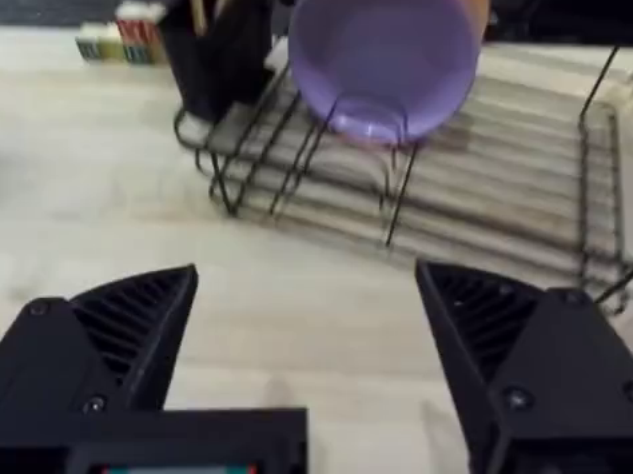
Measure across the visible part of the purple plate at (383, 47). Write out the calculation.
Real size ≈ 17.5 cm
Opposite edges: (291, 68), (476, 68)
Size in pixels = 476 − 291 = 185 px
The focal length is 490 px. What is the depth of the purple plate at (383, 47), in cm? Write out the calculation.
Depth = focal length × real size ÷ size in pixels = 490 × 17.5 ÷ 185 = 46.4 cm
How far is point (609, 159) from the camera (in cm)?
51.0
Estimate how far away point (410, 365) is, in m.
0.380
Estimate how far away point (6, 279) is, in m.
0.424
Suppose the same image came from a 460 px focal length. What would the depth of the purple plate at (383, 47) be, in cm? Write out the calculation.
Depth = focal length × real size ÷ size in pixels = 460 × 17.5 ÷ 185 = 43.5 cm
